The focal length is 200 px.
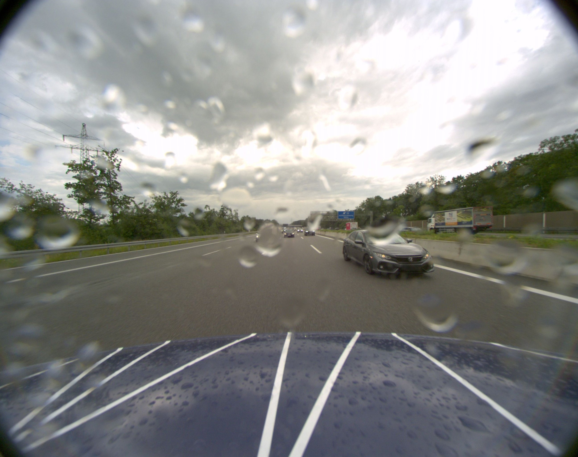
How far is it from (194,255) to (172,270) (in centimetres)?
532

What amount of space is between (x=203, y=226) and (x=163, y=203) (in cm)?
878

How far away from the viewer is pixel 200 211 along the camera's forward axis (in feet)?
161

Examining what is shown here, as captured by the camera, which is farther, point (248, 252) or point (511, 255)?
point (248, 252)

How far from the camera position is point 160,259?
12.1 metres

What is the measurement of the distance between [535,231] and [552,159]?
10.1 metres

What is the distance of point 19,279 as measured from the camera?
25.4 feet

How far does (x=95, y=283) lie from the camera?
6924 mm

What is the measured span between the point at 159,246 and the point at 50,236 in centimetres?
775

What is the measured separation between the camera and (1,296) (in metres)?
5.65

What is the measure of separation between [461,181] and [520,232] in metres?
39.4

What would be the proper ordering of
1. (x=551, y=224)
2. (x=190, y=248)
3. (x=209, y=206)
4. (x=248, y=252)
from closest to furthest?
(x=248, y=252) < (x=190, y=248) < (x=551, y=224) < (x=209, y=206)

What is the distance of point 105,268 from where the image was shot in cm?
971

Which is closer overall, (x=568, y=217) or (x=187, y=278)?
(x=187, y=278)

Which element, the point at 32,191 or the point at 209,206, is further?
the point at 209,206

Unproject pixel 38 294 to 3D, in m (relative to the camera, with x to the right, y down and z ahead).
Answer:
(-7.16, 1.80, 5.77)

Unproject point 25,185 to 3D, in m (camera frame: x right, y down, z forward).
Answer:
(-32.03, -5.48, 24.59)

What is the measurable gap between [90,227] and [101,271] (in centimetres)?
2063

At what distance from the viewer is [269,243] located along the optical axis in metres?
22.5

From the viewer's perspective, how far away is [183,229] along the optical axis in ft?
122

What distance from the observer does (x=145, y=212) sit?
27625mm

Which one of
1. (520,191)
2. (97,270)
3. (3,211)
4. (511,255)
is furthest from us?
(520,191)

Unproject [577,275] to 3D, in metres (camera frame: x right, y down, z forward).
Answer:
(6.68, 1.03, 4.72)
